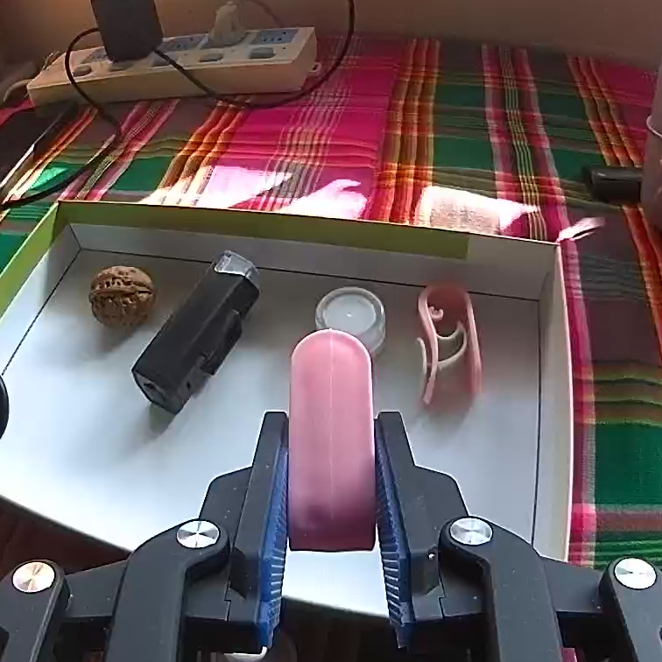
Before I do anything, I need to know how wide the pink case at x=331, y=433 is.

Close to 0.017 m.

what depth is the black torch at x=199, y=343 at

The camera is 0.198 m from the black torch at x=199, y=343.

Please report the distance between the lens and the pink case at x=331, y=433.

Estimated at 0.106 m.

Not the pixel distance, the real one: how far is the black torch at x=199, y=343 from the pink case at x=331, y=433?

About 0.105 m.

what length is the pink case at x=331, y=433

Probably 0.047 m.

